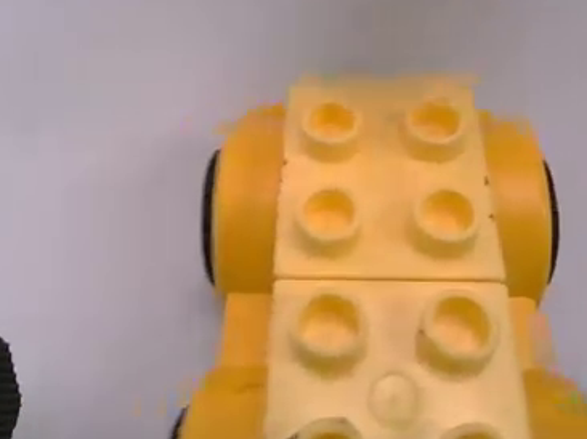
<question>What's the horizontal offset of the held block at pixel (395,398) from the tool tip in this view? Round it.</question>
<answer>Best guess: 1 cm right.</answer>
